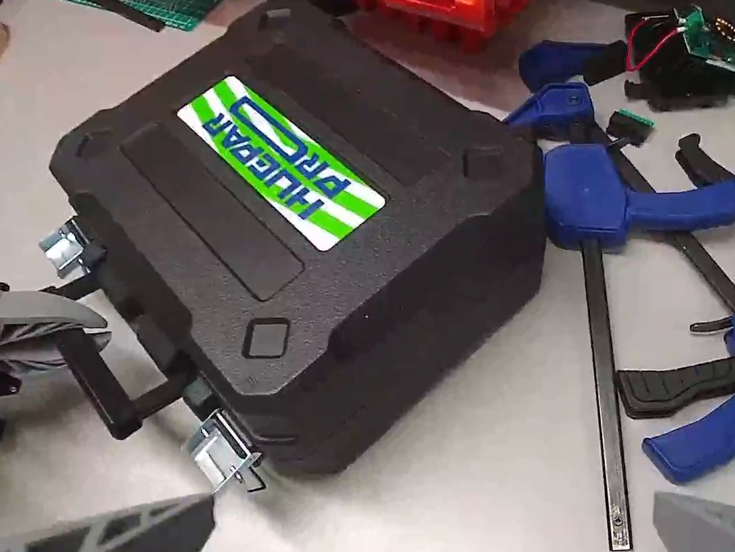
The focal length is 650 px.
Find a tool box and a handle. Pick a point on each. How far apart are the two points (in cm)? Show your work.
Tool box: pixel (317, 232), depth: about 32.9 cm
Handle: pixel (708, 442), depth: about 34.8 cm
Offset in the image plane: about 23.8 cm
Depth offset = 34.8 - 32.9 = 1.9 cm
Straight-line distance = sqrt(offset in the image plane^2 + depth offset^2) = sqrt(23.8^2 + 1.9^2) = 23.9 cm
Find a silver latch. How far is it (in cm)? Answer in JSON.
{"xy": [217, 447], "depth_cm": 33.3}
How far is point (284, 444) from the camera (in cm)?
31.5
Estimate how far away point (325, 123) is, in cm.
36.6
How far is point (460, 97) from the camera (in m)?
0.52
